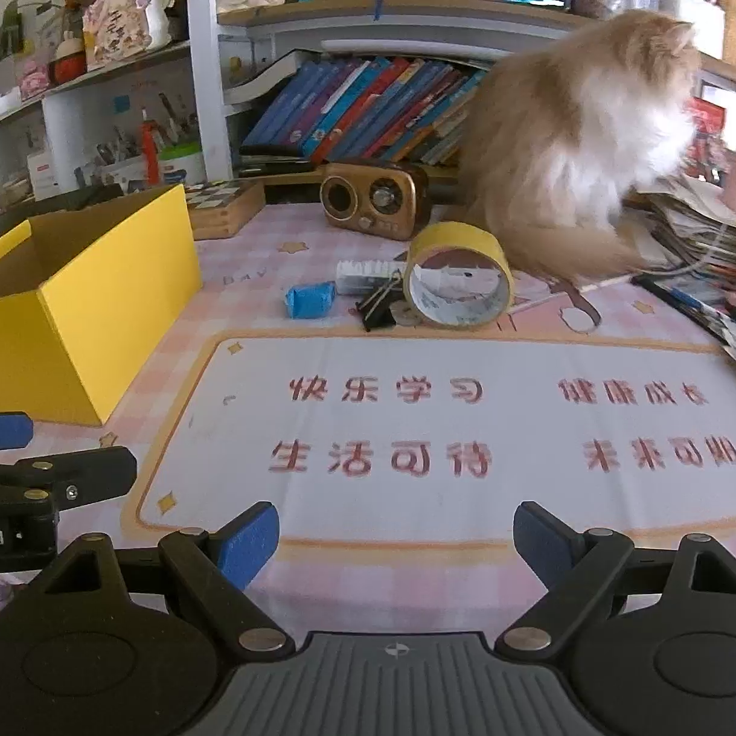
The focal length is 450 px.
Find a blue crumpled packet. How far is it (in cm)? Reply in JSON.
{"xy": [311, 299], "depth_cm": 37.2}
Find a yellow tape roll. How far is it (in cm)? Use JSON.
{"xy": [459, 275], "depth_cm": 44.9}
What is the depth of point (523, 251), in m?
0.462
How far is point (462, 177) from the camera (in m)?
0.525
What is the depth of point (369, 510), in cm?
24.3
